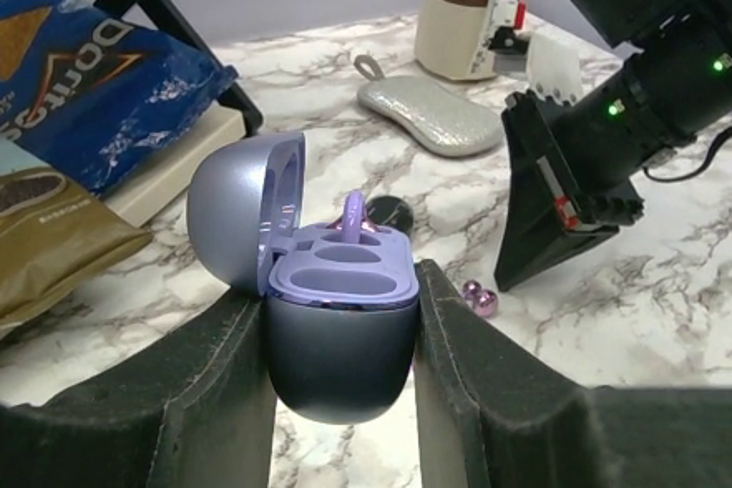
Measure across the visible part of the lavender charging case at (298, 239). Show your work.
Real size ≈ 5.2 cm
Endpoints: (242, 141), (393, 403)
Size in pixels = sqrt((393 - 242)^2 + (403 - 141)^2) = 302 px
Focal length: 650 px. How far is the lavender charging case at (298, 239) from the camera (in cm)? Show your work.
Depth = focal length * real size / size in pixels = 650 * 5.2 / 302 = 11.2 cm
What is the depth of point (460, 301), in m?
0.114
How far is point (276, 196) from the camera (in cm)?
12.4
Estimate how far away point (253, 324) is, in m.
0.107
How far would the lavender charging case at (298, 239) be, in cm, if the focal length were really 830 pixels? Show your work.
Depth = focal length * real size / size in pixels = 830 * 5.2 / 302 = 14.3 cm
